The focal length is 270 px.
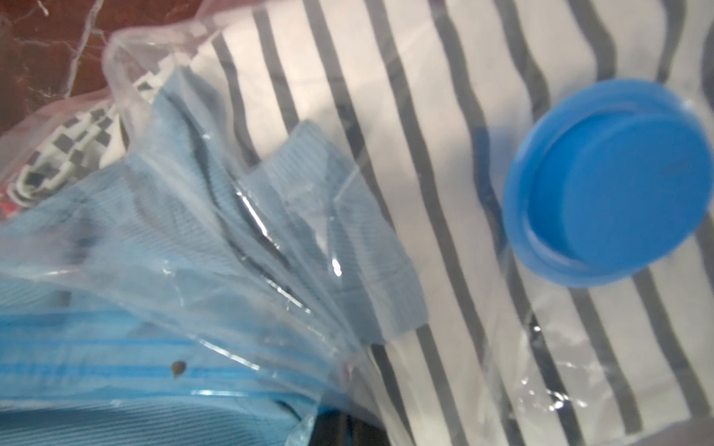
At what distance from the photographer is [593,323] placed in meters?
0.105

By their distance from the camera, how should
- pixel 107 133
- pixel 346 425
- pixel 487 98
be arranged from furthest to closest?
pixel 107 133 > pixel 487 98 > pixel 346 425

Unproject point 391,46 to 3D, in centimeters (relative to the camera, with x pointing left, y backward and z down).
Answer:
(-1.3, -10.0, -6.2)

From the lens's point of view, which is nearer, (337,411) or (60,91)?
(337,411)

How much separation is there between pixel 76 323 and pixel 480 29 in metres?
0.192

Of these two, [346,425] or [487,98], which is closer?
[346,425]

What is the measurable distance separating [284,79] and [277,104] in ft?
0.034

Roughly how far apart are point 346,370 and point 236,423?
6.3 cm

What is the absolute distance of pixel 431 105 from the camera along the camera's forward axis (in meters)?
0.098

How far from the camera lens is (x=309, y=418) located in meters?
0.105

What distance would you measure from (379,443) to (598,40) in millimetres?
126

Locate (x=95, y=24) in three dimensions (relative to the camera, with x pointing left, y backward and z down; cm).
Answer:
(16.1, -15.8, -11.4)

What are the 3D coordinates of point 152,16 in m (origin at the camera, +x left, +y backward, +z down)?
(0.119, -0.151, -0.112)

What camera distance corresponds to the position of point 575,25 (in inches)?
3.50

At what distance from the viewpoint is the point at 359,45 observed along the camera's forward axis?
10.2 cm

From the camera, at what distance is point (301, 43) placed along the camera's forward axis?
106 millimetres

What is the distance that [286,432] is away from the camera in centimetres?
11.1

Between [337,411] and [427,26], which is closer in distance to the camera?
[337,411]

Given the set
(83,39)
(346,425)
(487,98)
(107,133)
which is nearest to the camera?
(346,425)

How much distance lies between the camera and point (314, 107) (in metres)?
0.103

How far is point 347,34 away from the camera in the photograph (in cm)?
10.3

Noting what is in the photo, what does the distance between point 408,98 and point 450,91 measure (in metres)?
0.015

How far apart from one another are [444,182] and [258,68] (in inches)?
3.51
